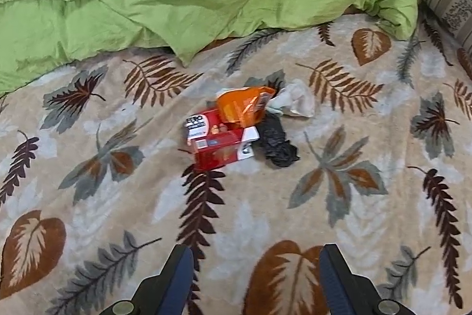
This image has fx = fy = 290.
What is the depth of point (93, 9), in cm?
40.8
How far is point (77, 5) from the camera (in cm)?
39.5
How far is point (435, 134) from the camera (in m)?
0.47
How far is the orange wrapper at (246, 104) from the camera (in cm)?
40.6
